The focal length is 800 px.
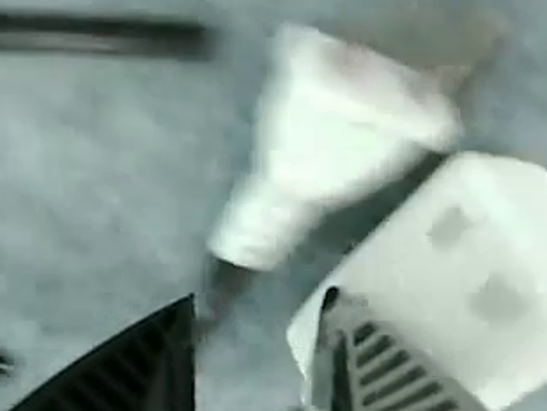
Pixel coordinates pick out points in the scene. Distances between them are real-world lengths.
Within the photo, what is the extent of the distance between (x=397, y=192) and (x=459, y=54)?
0.084 ft

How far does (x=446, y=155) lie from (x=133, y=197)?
1.94 inches

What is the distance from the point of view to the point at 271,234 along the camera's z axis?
12.8cm

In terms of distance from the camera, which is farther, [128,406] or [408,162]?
[408,162]

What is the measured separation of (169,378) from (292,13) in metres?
0.055

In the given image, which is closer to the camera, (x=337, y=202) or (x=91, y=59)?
(x=91, y=59)

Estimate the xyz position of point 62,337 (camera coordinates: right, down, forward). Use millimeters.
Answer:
(-37, 23, 140)

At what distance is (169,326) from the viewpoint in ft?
0.395

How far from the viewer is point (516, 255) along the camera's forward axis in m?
0.108

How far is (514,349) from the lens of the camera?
0.108 metres

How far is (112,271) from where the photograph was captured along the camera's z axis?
13.2 centimetres

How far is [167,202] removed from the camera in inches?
4.90

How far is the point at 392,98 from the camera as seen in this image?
0.367 ft

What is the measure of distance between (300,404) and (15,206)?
0.242 feet

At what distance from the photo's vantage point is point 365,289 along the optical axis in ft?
0.412

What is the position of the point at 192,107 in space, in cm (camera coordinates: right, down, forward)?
(-1.2, -1.4, 11.4)

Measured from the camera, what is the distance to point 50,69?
10.7cm

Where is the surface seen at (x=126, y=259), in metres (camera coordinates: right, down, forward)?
(-0.024, 0.009, 0.131)

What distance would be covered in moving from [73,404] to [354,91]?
56 mm

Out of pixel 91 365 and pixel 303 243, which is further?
pixel 303 243

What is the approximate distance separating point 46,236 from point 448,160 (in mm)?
64
